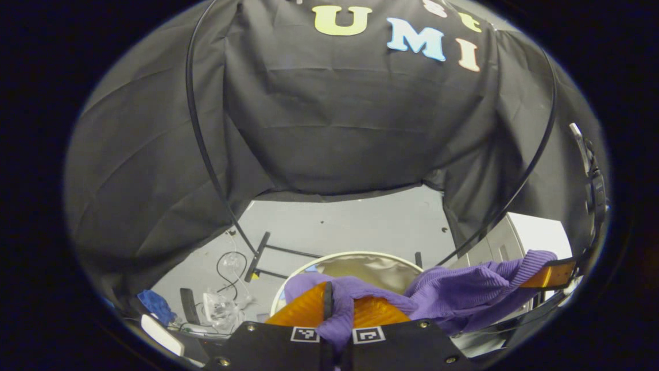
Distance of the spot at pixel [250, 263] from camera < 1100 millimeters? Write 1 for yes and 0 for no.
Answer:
1
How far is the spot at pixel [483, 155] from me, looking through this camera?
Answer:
85.6 centimeters.
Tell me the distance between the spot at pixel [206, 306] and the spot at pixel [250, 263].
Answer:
37.1 centimeters.
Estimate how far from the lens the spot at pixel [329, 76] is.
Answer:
72.3 centimeters.
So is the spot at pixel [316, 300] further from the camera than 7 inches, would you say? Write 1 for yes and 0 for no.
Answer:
0
